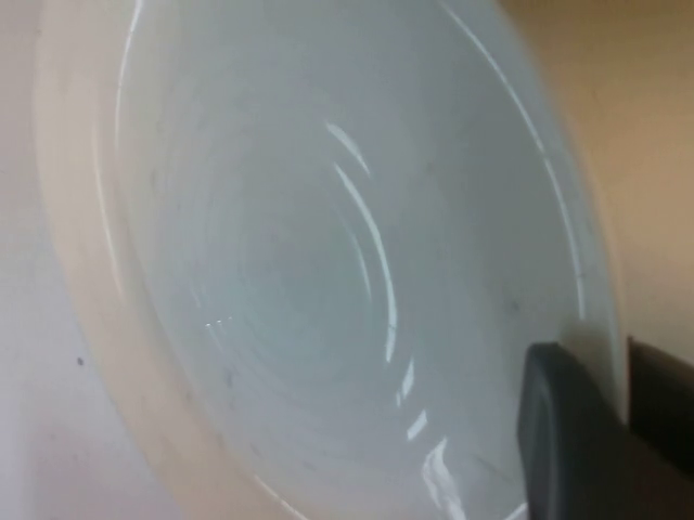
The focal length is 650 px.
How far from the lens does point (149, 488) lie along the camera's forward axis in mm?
265

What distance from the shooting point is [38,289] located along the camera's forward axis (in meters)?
0.289

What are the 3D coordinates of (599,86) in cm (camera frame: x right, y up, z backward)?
(5.7, 4.0, -14.4)

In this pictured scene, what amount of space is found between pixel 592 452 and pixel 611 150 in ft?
0.294

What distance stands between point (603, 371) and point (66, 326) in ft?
0.767

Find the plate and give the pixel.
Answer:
(325, 270)

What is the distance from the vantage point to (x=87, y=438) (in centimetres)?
28.6

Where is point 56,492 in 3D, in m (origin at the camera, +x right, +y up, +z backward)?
(-0.131, -0.105, -0.309)

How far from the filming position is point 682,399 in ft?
0.295

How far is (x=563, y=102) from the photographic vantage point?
0.148 meters

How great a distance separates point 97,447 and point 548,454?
250 mm

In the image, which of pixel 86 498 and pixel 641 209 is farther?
pixel 86 498

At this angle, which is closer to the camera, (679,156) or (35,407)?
(679,156)

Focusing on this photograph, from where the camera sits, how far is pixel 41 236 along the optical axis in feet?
0.916

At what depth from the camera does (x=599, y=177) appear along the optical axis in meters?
0.147

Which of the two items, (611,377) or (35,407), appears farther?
(35,407)

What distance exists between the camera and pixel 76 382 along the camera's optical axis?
0.931 ft
